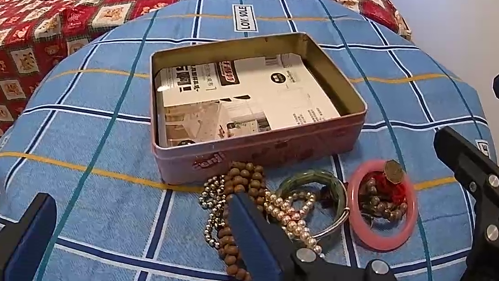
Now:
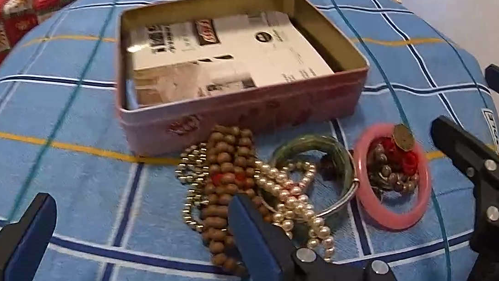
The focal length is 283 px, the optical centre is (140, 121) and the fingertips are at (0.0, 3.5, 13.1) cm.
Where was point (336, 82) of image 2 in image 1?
[337, 124]
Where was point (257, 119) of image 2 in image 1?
[268, 156]
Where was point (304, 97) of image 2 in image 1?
[308, 138]
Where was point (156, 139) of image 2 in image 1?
[183, 171]
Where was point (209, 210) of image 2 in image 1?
[225, 230]
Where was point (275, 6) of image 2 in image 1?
[290, 48]
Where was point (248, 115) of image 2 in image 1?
[260, 153]
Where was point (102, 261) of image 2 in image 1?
[137, 270]
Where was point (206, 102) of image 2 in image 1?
[227, 143]
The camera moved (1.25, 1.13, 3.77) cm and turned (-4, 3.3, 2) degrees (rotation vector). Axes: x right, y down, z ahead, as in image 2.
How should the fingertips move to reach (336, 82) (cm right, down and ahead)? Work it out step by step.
Same point in image 1: (337, 124)
Lens distortion: too large to triangulate
Estimated depth ≈ 16.1 cm
Right of the camera ≈ 13.6 cm
Down from the camera ≈ -2.8 cm
Offset = (right, down, depth) - fingertips = (13.6, -2.8, 16.1) - (0.0, 3.5, 13.1) = (13.6, -6.3, 3.0) cm
Between the fingers? no
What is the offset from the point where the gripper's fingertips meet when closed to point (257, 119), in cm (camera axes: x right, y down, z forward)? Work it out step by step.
Same point in image 1: (268, 156)
Lens distortion: too large to triangulate
Estimated depth ≈ 18.1 cm
Right of the camera ≈ 8.0 cm
Down from the camera ≈ -0.2 cm
Offset = (right, down, depth) - fingertips = (8.0, -0.2, 18.1) - (0.0, 3.5, 13.1) = (8.0, -3.7, 5.0) cm
Between the fingers? no
